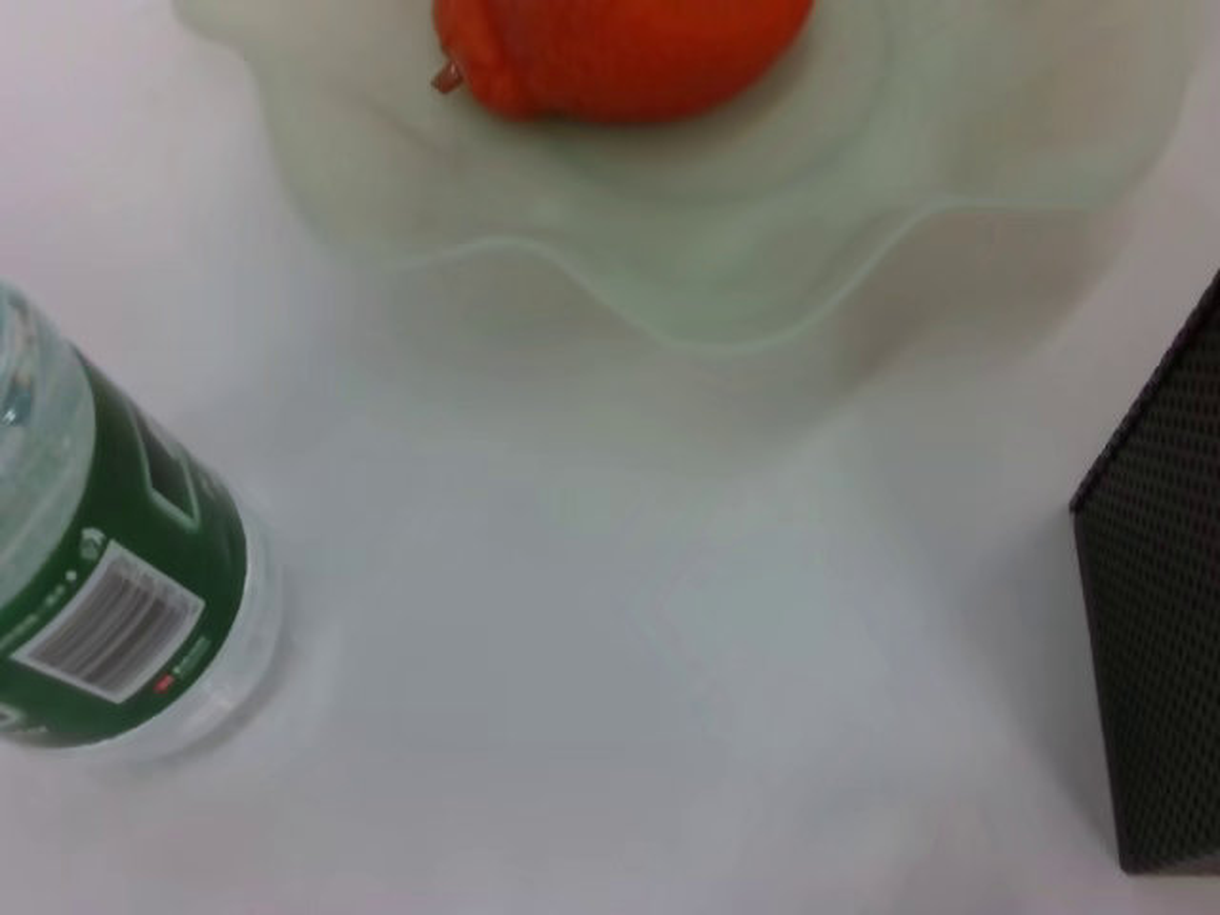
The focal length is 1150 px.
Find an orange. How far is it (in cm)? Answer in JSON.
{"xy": [612, 46], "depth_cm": 23.5}
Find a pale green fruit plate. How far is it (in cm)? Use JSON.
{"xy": [763, 286], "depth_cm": 25.5}
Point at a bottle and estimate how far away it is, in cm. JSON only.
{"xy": [107, 591], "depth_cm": 17.0}
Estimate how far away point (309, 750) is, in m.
0.223
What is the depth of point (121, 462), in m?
0.170
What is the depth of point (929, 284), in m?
0.251
